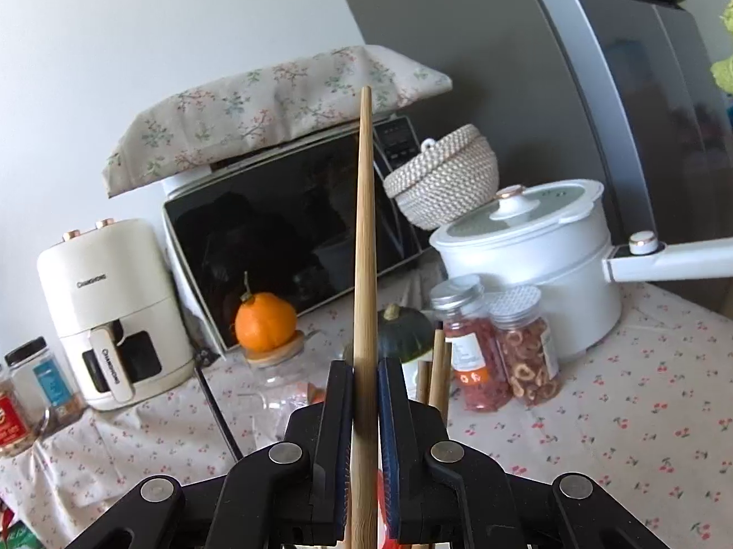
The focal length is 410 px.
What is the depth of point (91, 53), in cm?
74.9
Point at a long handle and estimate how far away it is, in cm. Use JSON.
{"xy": [365, 433], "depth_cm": 9.9}
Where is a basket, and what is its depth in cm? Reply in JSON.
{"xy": [445, 181], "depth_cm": 53.0}
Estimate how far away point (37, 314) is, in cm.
69.0
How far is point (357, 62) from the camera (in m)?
0.649
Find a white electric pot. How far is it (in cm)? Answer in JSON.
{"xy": [548, 237], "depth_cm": 39.3}
